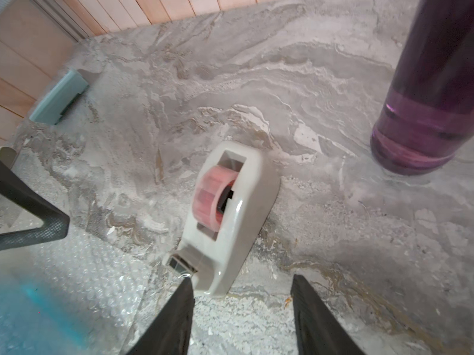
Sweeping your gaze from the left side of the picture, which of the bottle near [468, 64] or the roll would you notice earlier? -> the roll
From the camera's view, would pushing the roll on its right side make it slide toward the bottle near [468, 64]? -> no
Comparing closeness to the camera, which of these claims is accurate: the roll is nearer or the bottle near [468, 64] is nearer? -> the bottle is nearer
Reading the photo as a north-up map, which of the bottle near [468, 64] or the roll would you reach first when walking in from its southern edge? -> the roll
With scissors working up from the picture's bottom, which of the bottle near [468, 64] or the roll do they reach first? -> the roll
